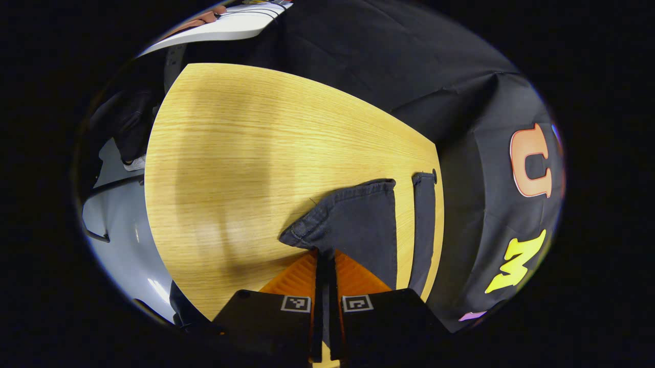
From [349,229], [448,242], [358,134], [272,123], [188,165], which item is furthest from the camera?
[448,242]

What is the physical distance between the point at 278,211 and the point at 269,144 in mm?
66

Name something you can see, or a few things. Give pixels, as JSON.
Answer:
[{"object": "jeans", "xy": [366, 230]}, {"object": "white desk", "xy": [230, 28]}]

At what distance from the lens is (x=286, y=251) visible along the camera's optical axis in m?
0.133

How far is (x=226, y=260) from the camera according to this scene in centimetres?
9.9

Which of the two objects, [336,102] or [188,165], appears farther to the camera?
[336,102]

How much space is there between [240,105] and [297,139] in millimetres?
68

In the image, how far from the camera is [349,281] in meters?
0.091

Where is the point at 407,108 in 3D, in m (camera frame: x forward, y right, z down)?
(0.565, 0.351, -0.388)

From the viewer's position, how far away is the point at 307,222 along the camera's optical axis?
143 mm

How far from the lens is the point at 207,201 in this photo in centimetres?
9.7

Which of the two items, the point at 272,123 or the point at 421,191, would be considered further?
the point at 421,191

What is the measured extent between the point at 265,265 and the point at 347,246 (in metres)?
0.090

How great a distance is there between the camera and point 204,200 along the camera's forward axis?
0.314 feet

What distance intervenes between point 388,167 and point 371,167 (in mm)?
50

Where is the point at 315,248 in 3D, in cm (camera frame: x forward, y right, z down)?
(14.8, -1.0, 6.6)

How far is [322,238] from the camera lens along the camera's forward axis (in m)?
0.152

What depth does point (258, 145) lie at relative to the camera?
12.7cm
